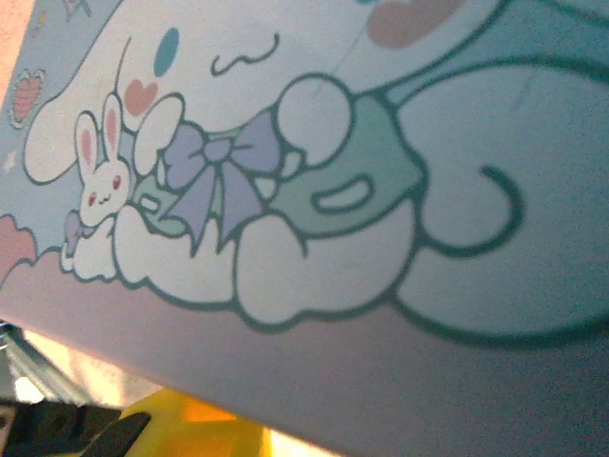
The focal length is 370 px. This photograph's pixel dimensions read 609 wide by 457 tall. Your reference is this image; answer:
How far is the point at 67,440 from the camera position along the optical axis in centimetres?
14.5

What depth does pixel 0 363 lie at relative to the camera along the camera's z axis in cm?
54.6
